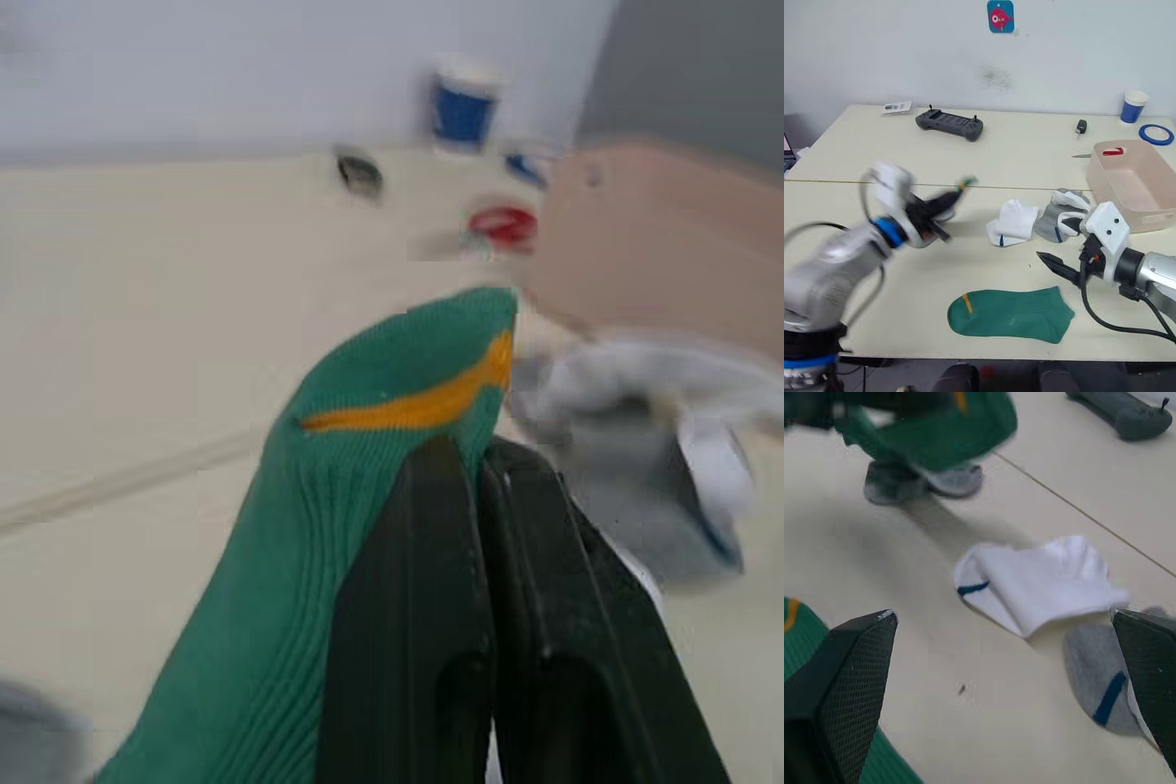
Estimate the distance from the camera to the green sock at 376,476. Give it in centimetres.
Close to 10.0 cm.
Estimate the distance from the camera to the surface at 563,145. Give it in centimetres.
Close to 89.4 cm.
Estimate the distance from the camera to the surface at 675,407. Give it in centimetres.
Close to 32.5 cm.
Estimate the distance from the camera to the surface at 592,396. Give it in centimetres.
Close to 34.1 cm.
